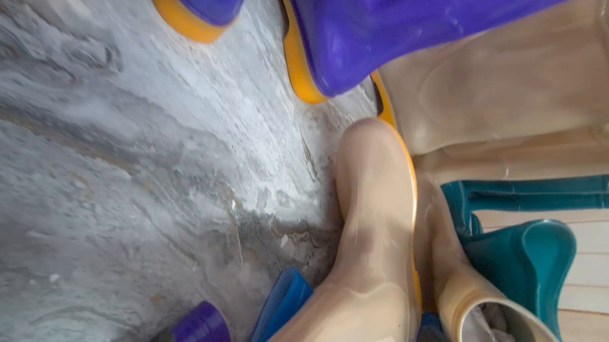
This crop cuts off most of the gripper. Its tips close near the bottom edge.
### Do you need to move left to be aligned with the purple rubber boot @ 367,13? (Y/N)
N

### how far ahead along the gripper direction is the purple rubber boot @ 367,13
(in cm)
The purple rubber boot @ 367,13 is 18.5 cm ahead.

